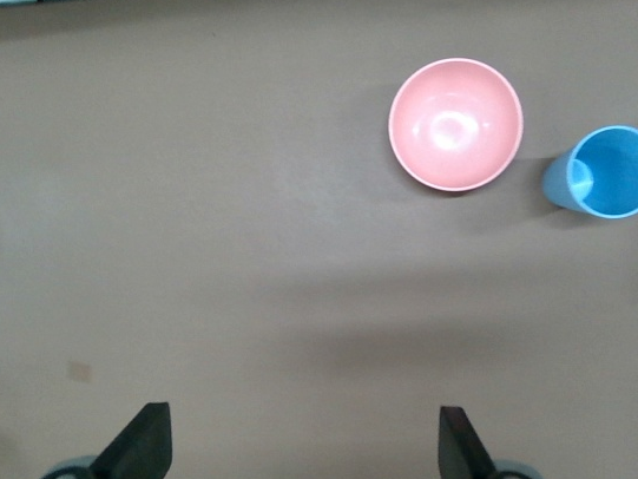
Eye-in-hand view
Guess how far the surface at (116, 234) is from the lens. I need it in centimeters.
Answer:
approximately 57.2 cm
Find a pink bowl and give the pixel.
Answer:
(455, 123)
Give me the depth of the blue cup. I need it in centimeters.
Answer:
approximately 46.0 cm
